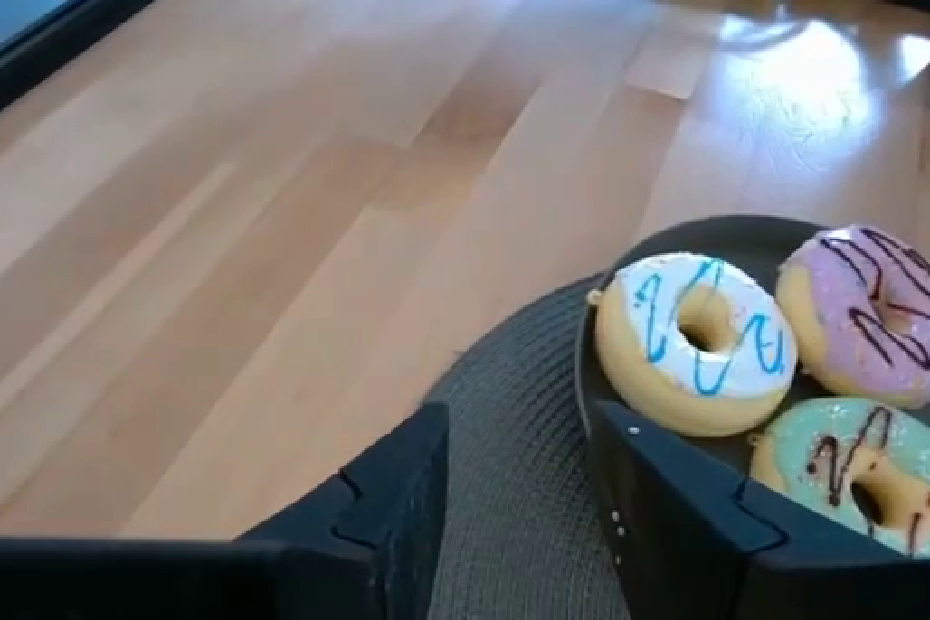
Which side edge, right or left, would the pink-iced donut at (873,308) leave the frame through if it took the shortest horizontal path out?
right

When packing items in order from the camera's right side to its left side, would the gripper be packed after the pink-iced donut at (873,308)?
yes

